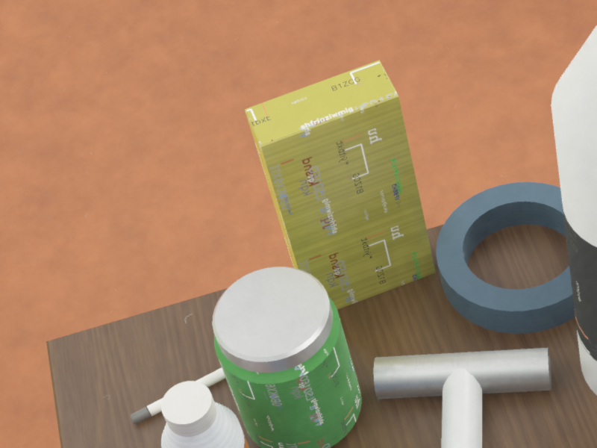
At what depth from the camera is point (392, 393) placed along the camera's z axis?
105.3cm

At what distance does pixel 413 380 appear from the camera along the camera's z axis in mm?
1047

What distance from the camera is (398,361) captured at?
1.054 metres

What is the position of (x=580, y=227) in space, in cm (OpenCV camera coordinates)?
(15.6, 0.2, 91.8)

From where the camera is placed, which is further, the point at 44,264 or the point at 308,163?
the point at 44,264

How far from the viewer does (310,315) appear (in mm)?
989

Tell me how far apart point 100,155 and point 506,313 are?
1250mm

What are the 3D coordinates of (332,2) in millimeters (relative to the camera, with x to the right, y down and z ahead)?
(48, -314, 2356)

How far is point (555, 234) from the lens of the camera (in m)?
1.131

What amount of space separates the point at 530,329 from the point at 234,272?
100.7 centimetres

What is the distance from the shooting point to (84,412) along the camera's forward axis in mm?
1109

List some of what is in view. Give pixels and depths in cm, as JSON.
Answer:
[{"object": "box", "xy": [345, 184], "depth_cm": 104.2}, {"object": "hammer", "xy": [463, 384], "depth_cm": 103.4}]

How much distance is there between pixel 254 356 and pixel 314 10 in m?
1.428

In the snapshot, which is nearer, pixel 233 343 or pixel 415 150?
pixel 233 343

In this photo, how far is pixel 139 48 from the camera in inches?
93.35

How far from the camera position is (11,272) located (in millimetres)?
2132

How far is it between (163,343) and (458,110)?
1.100m
